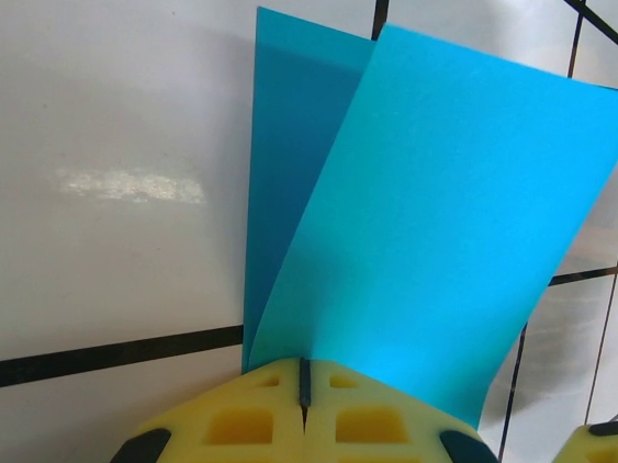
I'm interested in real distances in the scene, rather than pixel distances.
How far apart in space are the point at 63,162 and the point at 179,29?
2.7cm

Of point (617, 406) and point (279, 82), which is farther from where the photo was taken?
point (617, 406)

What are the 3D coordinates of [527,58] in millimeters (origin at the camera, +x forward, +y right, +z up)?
(134, 68, 54)

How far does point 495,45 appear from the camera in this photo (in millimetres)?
122

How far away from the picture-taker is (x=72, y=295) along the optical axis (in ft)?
0.210

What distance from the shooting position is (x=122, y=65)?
0.062m

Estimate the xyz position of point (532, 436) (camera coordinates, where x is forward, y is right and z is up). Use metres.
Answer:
(0.195, 0.099, -0.091)

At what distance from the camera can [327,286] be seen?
0.093 meters

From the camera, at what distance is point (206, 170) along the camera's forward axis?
0.074m

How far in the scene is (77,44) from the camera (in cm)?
5.8

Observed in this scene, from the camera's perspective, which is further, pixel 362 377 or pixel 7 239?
pixel 362 377

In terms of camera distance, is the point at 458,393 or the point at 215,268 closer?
the point at 215,268

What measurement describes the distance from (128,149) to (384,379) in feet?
0.276

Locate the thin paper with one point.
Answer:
[433,210]

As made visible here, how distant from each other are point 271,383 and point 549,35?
5.46 inches

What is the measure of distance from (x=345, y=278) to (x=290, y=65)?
0.148ft

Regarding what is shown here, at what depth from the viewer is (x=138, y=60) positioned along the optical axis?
0.209 ft

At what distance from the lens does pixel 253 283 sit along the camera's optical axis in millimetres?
84
